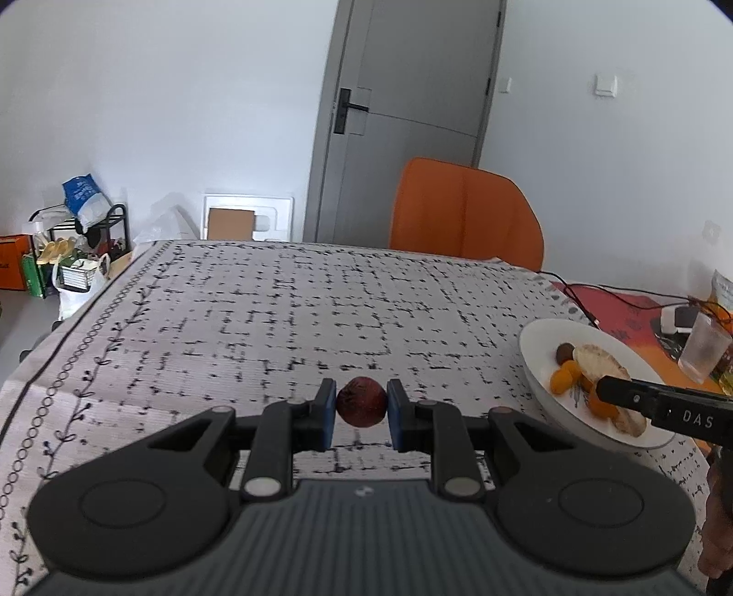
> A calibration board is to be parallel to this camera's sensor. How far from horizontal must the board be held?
62°
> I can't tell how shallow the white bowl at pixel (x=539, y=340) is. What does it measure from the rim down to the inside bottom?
34 millimeters
